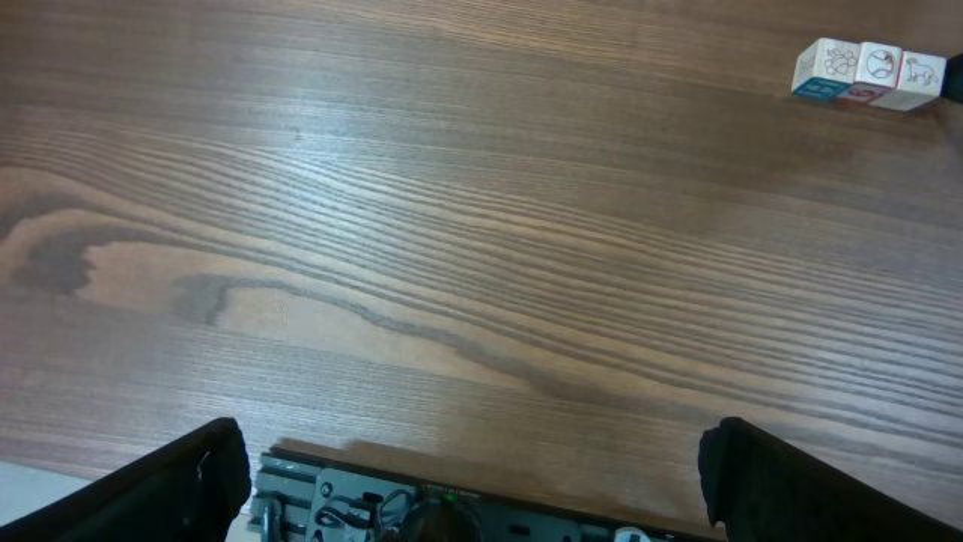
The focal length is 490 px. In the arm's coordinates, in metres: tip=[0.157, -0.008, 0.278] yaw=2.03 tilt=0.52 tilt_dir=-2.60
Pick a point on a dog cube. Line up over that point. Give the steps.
Dog cube: at (924, 68)
Where the gripper would land: (499, 338)
Gap right in the image ≈ 0.307 m
Gap up in the image ≈ 0.199 m
Image right, in the arm's axes = (cos(yaw), sin(yaw)) = (cos(2.03), sin(2.03)) = (-0.443, 0.896)
Image up, in the arm's axes = (-sin(yaw), cos(yaw)) = (-0.896, -0.443)
Move = gap right × image right + gap up × image up = 0.307 × (-0.443, 0.896) + 0.199 × (-0.896, -0.443) = (-0.314, 0.187) m
Goal = tip + move = (0.157, -0.008) + (-0.314, 0.187) = (-0.157, 0.179) m
Length of the move = √((-0.314)² + 0.187²) = 0.365 m
Lined up to begin with (within 0.02 m)? 0.365 ≥ 0.02, so no
